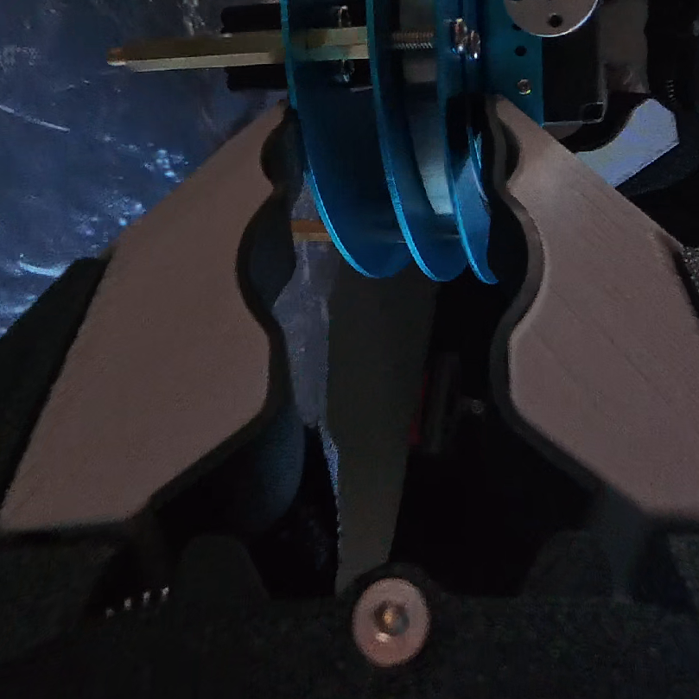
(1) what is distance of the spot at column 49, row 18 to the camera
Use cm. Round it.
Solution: 13 centimetres
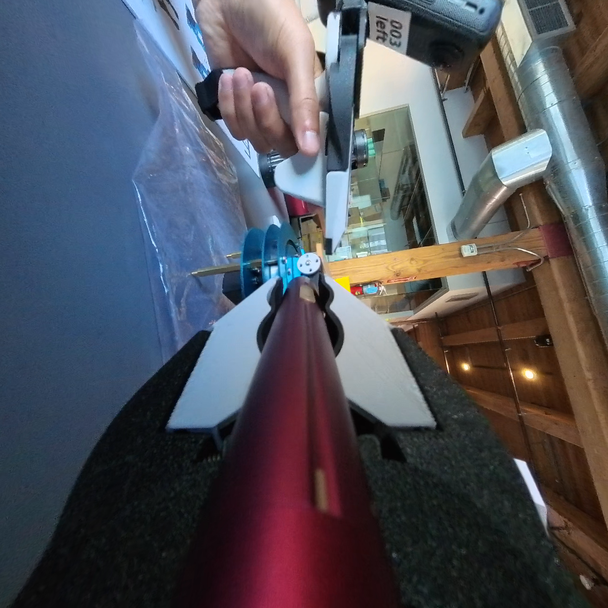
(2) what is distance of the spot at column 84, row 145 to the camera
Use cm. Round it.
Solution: 13 centimetres
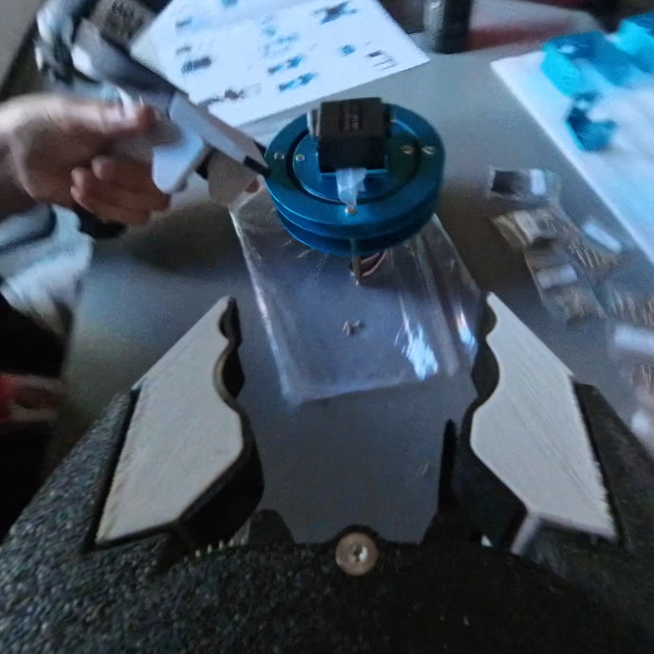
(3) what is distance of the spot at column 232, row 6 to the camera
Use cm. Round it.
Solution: 50 centimetres
